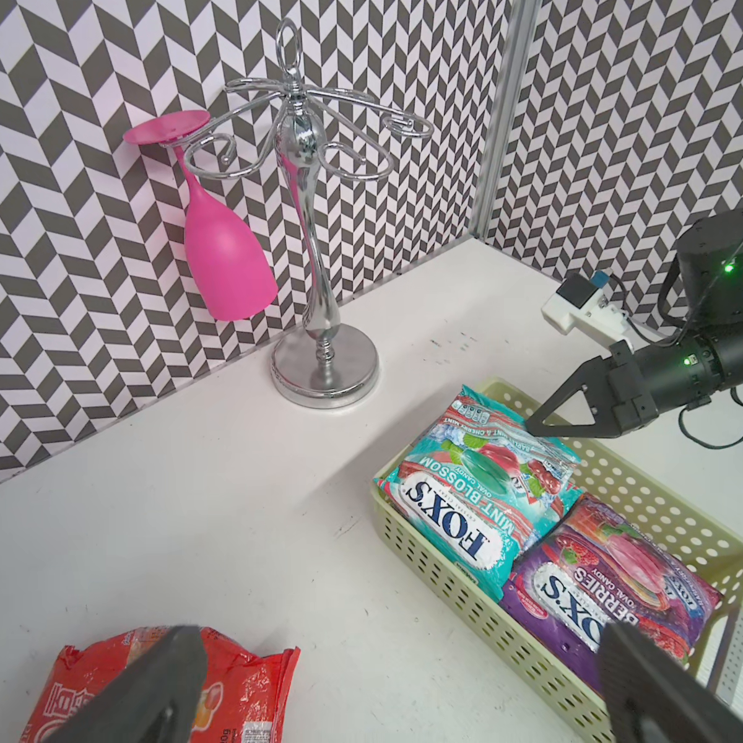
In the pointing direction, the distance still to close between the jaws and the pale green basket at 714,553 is 22 centimeters.
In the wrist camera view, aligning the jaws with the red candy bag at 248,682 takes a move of 10 centimeters to the left and 22 centimeters down.
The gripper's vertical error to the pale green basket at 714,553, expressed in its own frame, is 21 centimeters down.
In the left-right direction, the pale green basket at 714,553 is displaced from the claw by 31 centimeters to the right.
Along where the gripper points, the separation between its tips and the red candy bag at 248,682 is 12 centimeters.
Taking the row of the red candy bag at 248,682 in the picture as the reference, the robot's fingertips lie above it.
